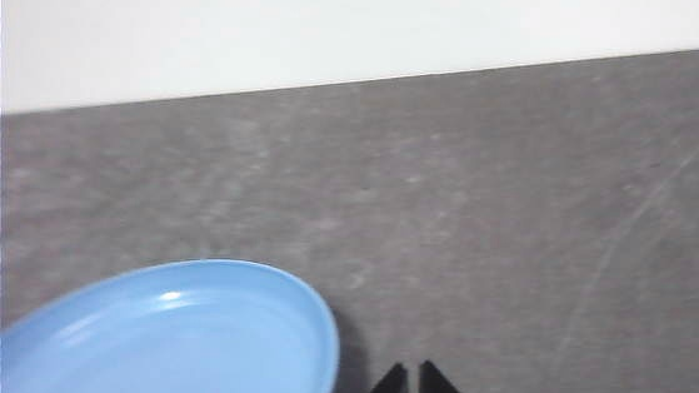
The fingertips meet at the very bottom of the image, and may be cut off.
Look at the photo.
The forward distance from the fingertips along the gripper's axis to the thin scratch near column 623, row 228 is 9.7 inches.
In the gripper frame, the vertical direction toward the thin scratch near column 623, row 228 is down.
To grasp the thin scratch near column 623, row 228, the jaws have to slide right.
